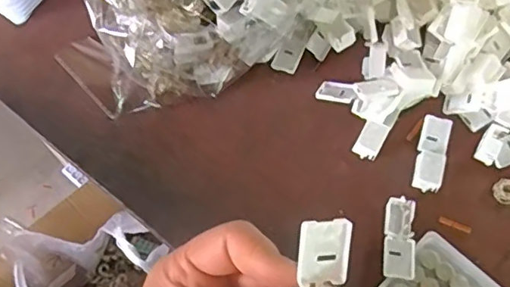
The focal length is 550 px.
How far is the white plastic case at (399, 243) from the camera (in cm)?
37.3
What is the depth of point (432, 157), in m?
0.389
